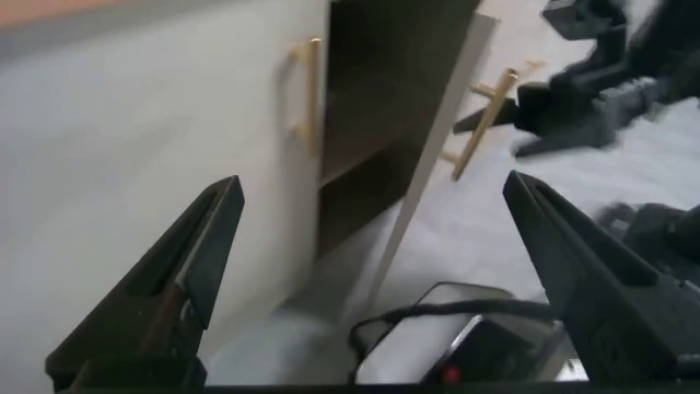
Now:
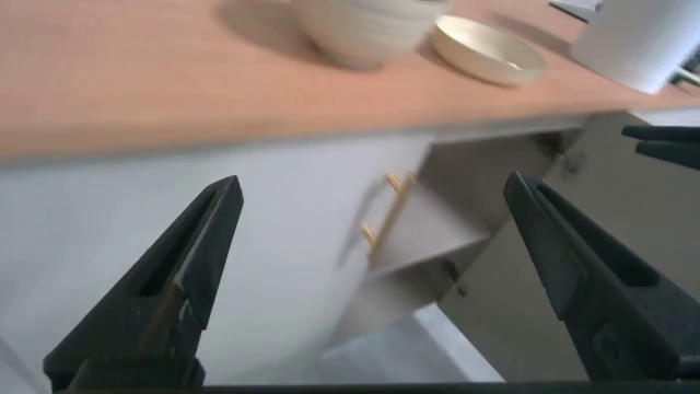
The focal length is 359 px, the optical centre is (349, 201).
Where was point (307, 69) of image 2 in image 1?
out of view
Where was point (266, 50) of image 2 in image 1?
out of view
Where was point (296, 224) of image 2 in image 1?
[195, 128]
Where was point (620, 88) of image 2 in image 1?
out of view
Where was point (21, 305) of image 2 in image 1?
out of view
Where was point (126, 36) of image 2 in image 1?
out of view
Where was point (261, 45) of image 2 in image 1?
out of view
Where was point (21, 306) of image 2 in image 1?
out of view
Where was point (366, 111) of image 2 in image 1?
out of view
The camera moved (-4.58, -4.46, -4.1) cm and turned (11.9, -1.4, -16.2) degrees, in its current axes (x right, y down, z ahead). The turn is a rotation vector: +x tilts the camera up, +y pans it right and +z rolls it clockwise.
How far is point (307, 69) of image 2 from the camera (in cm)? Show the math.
Match in image 1: out of view, so can't triangulate
Estimated depth ≈ 25.8 cm
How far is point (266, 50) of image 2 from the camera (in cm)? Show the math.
Match in image 1: out of view, so can't triangulate
Estimated depth ≈ 26.2 cm
